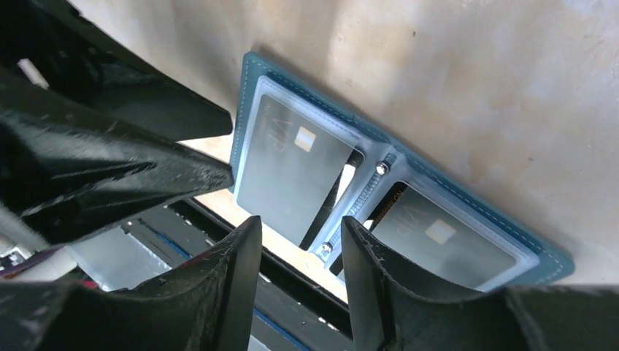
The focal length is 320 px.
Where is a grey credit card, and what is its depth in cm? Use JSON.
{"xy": [297, 156], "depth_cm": 15.7}
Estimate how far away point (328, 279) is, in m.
0.216
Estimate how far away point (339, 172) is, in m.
0.148
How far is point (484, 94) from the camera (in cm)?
10.7
